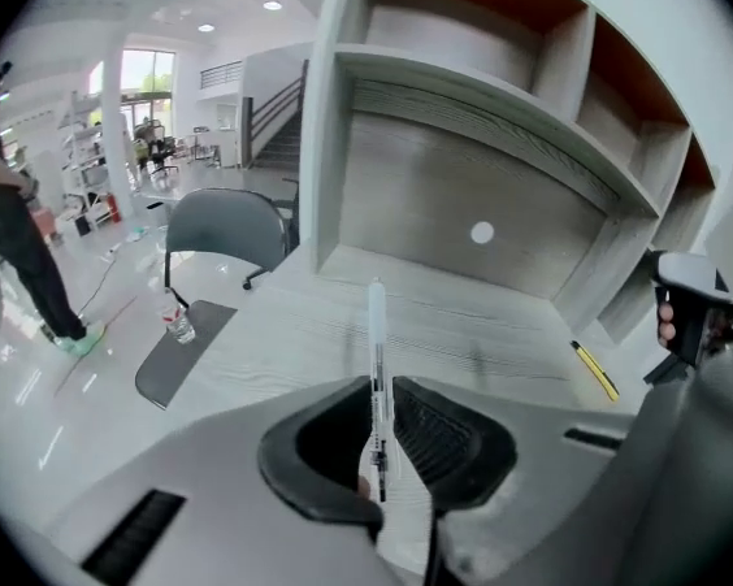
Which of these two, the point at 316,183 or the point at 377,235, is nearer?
the point at 316,183

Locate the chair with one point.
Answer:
(182, 343)

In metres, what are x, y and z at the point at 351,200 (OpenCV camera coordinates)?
(-0.033, -0.191, 0.381)

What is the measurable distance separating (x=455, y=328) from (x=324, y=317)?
0.694ft

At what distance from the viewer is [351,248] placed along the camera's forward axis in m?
0.44

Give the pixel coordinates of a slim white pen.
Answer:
(376, 333)

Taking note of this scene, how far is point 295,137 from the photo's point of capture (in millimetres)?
3166

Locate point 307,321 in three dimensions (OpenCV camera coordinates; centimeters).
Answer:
(-8.3, 4.0, 27.1)

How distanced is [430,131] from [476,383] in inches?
16.26

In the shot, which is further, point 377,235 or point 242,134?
point 242,134

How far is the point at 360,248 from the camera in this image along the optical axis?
44.6 cm

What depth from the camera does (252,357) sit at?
0.22 m

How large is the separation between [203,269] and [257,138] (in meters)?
3.30

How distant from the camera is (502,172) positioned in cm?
28.3

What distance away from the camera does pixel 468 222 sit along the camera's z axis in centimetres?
36.4

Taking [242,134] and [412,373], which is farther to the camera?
[242,134]

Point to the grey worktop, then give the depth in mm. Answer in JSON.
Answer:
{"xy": [488, 333], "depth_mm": 306}

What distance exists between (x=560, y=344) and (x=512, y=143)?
0.42m

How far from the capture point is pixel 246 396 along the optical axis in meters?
0.18

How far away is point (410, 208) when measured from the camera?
1.220 feet
